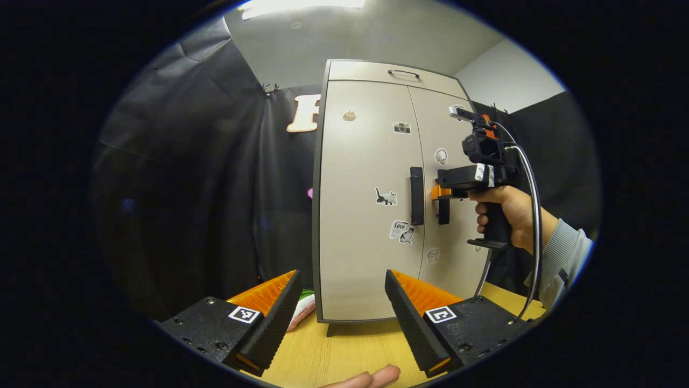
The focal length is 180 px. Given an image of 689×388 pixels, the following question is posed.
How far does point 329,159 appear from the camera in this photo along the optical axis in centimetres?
37.9

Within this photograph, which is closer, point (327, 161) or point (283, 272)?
point (327, 161)

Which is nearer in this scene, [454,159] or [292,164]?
[454,159]

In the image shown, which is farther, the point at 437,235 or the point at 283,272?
the point at 283,272

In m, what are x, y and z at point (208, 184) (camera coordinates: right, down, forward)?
(-0.479, -0.048, 0.468)

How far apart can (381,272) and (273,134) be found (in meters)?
0.856

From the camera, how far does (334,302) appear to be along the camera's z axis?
36.5 centimetres

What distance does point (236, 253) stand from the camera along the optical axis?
0.612 m

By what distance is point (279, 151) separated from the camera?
2.613ft

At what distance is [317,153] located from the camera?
1.235 feet

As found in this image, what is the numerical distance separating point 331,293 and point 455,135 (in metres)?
0.590

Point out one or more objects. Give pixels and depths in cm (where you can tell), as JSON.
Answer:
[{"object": "top handle", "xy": [403, 73], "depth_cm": 40.9}, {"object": "sleeve", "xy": [564, 253]}, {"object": "pale double-door shoe cabinet", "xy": [355, 226], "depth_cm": 37.3}, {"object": "cable", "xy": [535, 216]}, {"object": "wooden table", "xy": [355, 350]}]

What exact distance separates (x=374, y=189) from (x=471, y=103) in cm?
52.9

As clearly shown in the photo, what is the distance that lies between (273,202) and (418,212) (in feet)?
2.203

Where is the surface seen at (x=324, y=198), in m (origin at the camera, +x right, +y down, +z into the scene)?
(-0.042, 0.005, 0.372)

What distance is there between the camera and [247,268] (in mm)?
660

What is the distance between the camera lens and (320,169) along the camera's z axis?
37.5cm

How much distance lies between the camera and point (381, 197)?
0.378 m
